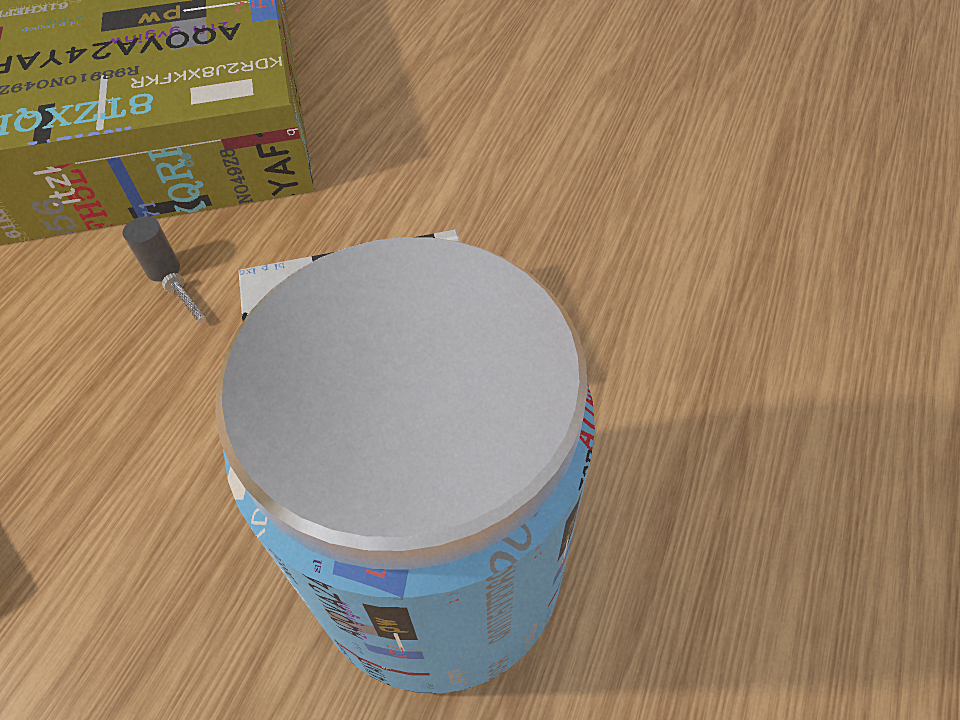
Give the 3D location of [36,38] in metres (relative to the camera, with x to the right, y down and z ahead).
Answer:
(-0.223, -0.162, 0.372)

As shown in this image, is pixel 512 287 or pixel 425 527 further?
pixel 512 287

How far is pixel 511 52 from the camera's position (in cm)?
45.1

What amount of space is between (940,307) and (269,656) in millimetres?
320

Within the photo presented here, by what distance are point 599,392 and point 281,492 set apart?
19.0 centimetres

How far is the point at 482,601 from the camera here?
16.9cm

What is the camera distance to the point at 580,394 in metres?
0.159

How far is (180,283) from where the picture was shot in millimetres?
346

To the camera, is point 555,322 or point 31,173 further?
point 31,173

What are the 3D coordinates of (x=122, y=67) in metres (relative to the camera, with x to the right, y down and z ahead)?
(-0.173, -0.141, 0.357)

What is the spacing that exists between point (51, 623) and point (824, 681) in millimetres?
269

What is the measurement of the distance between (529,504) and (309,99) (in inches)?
13.77

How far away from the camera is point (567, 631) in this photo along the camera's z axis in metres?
0.259

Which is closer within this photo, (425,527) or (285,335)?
(425,527)

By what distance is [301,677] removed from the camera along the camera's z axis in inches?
9.90

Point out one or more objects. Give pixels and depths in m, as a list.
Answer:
- jar (412, 452): 0.151 m
- bolt (176, 286): 0.341 m

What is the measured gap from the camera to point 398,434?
154 millimetres

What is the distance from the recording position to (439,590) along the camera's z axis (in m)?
0.155
